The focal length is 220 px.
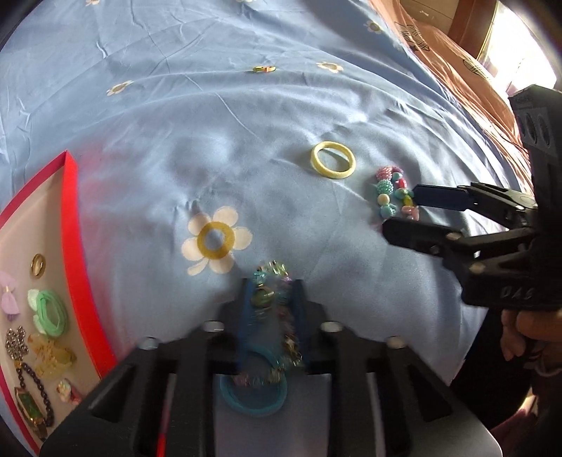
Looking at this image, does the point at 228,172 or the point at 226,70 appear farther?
the point at 226,70

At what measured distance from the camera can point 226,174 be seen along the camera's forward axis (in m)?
0.161

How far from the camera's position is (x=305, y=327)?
0.259 feet

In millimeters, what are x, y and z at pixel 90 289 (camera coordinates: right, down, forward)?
(-131, 43, 113)

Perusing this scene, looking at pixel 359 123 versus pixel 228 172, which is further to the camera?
pixel 359 123

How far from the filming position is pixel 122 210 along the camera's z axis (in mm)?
143

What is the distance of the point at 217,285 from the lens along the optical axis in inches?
4.85

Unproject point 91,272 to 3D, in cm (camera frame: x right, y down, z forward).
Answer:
(-13.4, 3.1, 11.9)

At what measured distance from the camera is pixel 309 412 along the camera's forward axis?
0.272ft

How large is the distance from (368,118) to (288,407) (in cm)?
27.6

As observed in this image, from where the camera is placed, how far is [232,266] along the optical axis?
0.129m

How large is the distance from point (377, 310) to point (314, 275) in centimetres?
4.5

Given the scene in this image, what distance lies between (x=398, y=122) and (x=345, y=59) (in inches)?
10.57

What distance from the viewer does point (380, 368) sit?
0.061 meters

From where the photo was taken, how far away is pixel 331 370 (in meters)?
0.064

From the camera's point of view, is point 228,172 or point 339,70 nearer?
point 228,172

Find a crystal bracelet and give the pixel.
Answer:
(277,316)

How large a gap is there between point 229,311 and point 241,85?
9.12 inches
